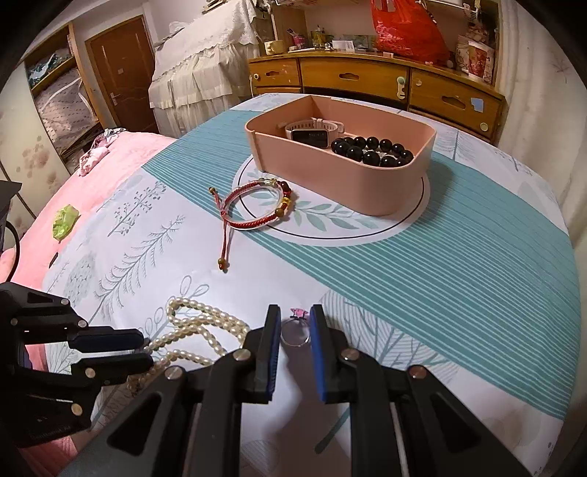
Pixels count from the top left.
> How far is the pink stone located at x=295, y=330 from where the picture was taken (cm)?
roughly 12.7 cm
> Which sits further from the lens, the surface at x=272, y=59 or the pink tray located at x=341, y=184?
the surface at x=272, y=59
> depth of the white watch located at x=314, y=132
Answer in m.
roughly 0.223 m
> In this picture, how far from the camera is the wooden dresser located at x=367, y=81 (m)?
roughly 0.638 m
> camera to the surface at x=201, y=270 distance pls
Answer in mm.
roughly 163 mm
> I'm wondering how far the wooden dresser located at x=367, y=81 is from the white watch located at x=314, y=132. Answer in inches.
roughly 28.0 in
